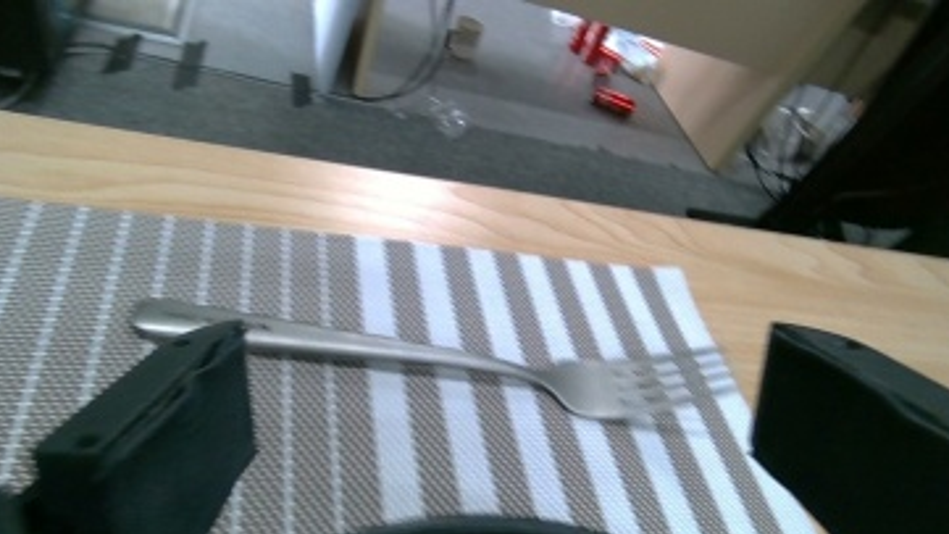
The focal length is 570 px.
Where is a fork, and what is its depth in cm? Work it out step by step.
Pixel: (632, 388)
Edges: (149, 338), (730, 390)
Size in the image = √((730 − 149)² + (390 − 338)²) = 583 px
Actual size ≈ 20.8 cm
Distance from the camera = focal length × actual size / size in the image = 570 × 20.8 / 583 = 20.3 cm
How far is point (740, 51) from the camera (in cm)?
152.6
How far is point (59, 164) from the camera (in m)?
0.191
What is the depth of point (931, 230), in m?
1.250
